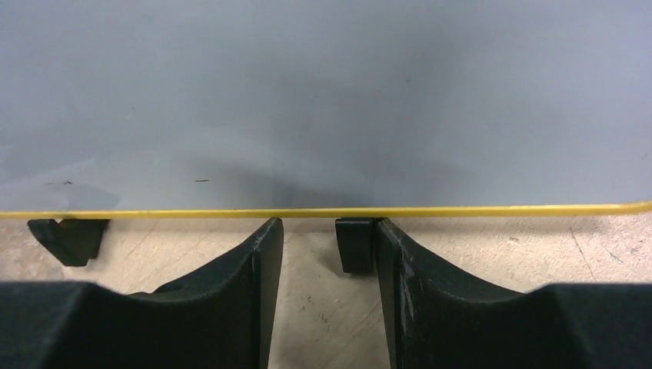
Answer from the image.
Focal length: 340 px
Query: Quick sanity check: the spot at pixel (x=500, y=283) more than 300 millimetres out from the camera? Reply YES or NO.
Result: NO
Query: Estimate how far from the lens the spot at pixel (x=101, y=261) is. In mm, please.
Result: Approximately 182 millimetres
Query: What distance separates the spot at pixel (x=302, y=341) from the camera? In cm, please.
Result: Approximately 14.7 centimetres
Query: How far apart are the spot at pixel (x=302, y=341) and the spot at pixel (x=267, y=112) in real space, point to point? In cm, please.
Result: Approximately 10.9 centimetres
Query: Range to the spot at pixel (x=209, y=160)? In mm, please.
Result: Approximately 170 millimetres
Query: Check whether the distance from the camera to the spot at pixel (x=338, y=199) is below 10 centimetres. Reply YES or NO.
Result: NO
